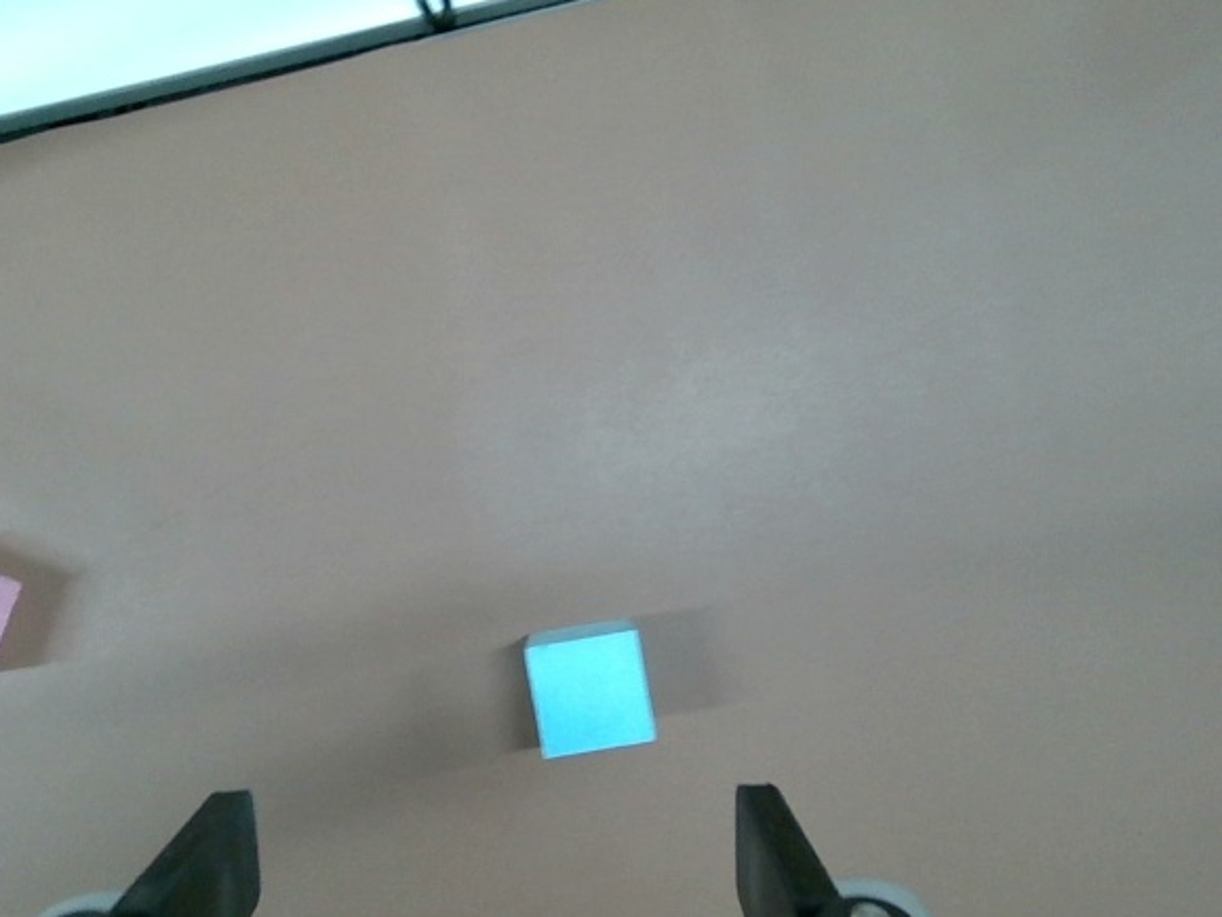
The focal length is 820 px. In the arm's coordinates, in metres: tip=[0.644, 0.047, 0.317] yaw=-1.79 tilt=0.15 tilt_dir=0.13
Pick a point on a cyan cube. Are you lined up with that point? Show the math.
Cyan cube: pixel (586, 671)
Going straight down, the gripper lands at: (559, 614)
Gap right in the picture ≈ 0.016 m
Gap up in the picture ≈ -0.023 m
Picture right, in the arm's axes = (cos(yaw), sin(yaw)) = (cos(-1.79), sin(-1.79)) = (-0.217, -0.976)
Picture up, in the arm's axes = (-sin(yaw), cos(yaw)) = (0.976, -0.217)
Move = gap right * picture right + gap up * picture up = 0.016 * (-0.217, -0.976) + (-0.023) * (0.976, -0.217) = (-0.026, -0.011) m
New position = tip + move = (0.644, 0.047) + (-0.026, -0.011) = (0.618, 0.036) m
Length of the move = sqrt((-0.026)^2 + (-0.011)^2) = 0.028 m
Lined up (within 0.02 m)? 0.028 >= 0.02, so no
